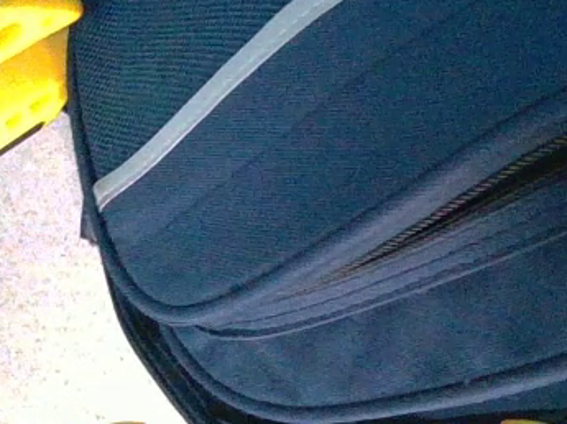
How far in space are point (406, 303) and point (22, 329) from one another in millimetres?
363

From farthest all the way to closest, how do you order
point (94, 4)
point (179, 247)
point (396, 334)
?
point (94, 4) → point (179, 247) → point (396, 334)

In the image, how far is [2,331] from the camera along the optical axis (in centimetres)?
45.9

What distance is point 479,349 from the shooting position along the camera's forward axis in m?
0.143

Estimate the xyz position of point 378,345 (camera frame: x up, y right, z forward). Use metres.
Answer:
(-0.033, 0.024, 0.157)

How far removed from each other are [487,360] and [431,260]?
26mm

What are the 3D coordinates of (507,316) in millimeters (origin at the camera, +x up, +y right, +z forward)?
(-23, 49, 139)

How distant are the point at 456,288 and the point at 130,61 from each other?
0.440 feet

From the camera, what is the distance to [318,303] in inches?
6.53

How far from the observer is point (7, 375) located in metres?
0.449

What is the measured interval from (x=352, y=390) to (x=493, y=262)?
0.162 feet

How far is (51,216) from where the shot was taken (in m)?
0.443

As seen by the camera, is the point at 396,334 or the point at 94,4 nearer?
the point at 396,334

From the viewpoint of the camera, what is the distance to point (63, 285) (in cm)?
42.5

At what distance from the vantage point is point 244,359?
18.3cm

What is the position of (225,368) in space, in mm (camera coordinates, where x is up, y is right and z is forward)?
(-45, -16, 186)

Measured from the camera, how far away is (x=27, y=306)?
446 millimetres

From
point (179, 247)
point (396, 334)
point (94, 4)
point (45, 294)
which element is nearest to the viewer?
point (396, 334)

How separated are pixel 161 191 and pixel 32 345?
289mm

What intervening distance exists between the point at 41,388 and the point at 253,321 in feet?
0.984

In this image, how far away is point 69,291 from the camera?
419 millimetres
